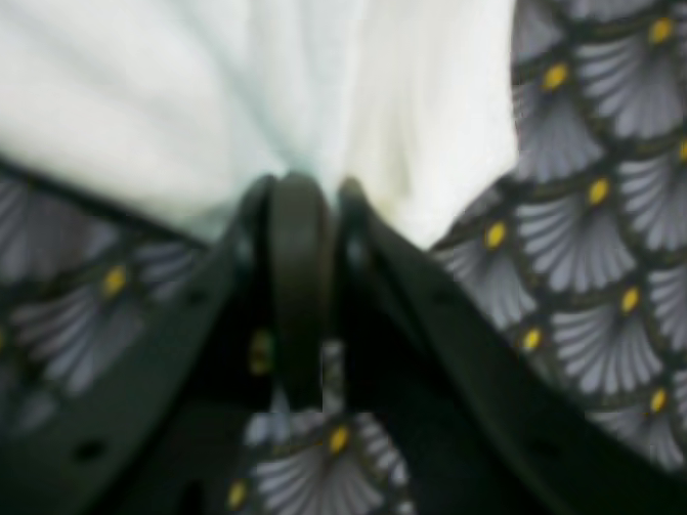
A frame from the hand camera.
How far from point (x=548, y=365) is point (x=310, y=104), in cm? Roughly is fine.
9 cm
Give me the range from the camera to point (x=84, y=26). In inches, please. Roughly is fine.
4 in
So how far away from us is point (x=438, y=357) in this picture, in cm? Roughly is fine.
7 cm
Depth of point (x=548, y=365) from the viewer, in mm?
145 mm
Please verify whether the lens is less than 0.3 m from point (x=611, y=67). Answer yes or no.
Yes
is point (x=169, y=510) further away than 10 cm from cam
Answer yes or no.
No
